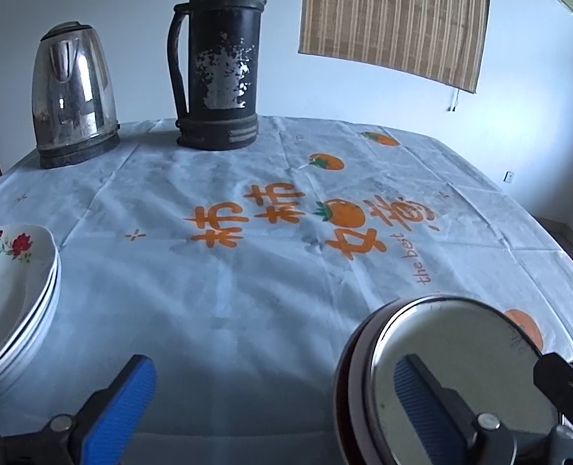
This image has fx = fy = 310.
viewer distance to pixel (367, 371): 0.10 meters
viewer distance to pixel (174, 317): 0.20 meters
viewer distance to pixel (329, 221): 0.32 meters
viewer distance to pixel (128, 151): 0.45 meters
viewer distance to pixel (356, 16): 1.41 meters
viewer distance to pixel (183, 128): 0.46 meters
